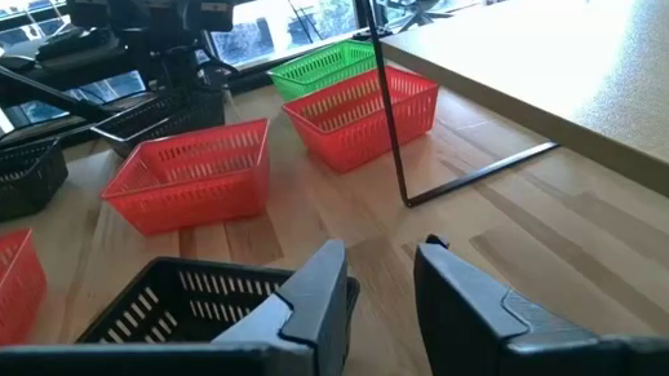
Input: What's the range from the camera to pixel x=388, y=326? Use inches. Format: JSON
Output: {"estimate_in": 11}
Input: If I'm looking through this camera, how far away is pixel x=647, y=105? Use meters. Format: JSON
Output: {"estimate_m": 0.16}
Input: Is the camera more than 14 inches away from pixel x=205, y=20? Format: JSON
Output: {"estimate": true}
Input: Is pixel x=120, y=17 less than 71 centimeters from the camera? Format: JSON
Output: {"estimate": true}
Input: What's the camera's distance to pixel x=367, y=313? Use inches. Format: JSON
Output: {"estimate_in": 11}
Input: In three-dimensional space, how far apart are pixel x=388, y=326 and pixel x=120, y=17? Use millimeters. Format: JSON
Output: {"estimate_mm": 469}
